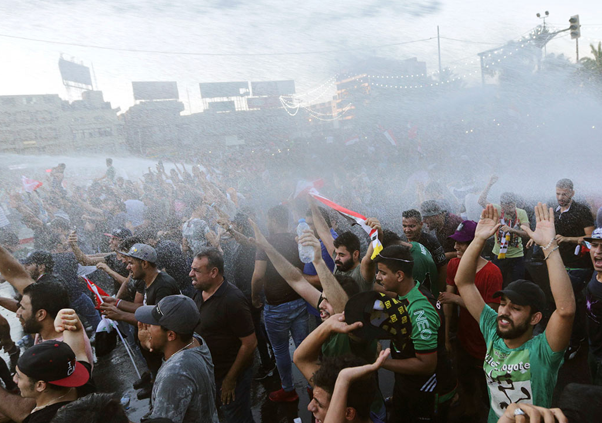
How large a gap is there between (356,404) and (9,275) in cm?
363

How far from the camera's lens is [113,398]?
215cm

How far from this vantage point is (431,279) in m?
4.52

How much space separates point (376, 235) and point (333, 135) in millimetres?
8107

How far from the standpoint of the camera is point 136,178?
41.1 ft

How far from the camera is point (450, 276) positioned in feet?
14.7

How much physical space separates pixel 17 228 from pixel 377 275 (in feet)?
29.6

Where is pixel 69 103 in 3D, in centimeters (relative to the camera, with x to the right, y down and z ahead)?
(-445, -209, 873)

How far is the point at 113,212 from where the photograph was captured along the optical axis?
31.4 feet

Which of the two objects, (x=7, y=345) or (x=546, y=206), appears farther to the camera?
(x=7, y=345)

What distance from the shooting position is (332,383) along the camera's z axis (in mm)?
2321

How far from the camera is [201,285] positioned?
12.9 ft

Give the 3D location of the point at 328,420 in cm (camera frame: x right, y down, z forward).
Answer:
(14, 100, 206)

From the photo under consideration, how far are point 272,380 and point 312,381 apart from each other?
352 centimetres

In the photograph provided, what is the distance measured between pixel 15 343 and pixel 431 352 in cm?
716

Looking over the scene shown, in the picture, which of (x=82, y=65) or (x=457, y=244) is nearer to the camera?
(x=457, y=244)

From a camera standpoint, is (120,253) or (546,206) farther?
(120,253)

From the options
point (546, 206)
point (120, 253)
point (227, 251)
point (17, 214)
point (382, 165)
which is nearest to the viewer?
point (546, 206)

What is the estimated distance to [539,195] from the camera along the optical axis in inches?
369

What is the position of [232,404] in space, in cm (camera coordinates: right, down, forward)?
(-58, 164, 371)

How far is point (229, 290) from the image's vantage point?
3.95 meters

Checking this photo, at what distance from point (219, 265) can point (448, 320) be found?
7.81 feet

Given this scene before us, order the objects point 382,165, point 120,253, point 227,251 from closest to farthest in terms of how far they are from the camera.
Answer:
point 120,253 → point 227,251 → point 382,165
